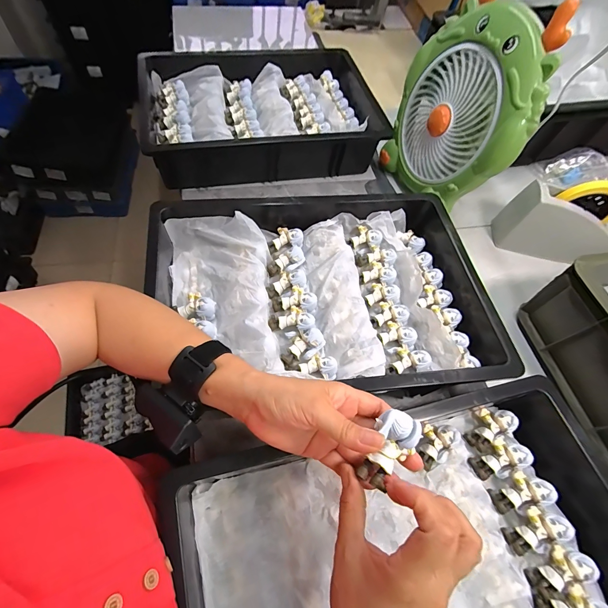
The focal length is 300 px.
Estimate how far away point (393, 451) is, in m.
0.223
